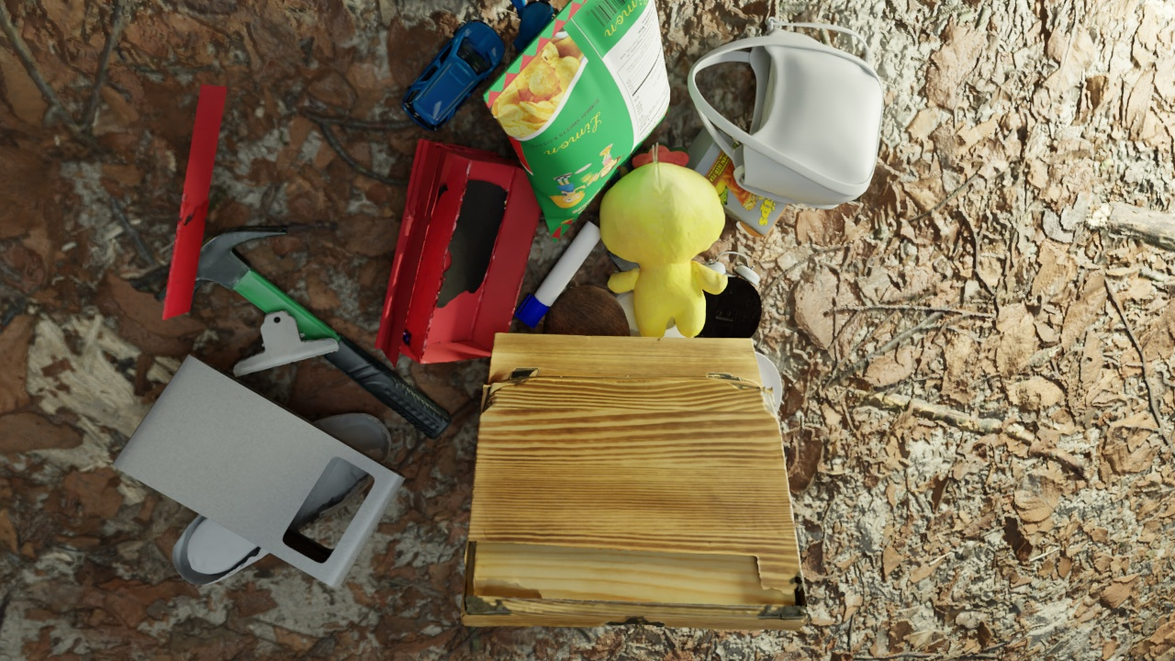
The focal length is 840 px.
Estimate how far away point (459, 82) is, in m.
0.811
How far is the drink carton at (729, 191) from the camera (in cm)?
95.5
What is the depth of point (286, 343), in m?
0.816
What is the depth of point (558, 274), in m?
0.929
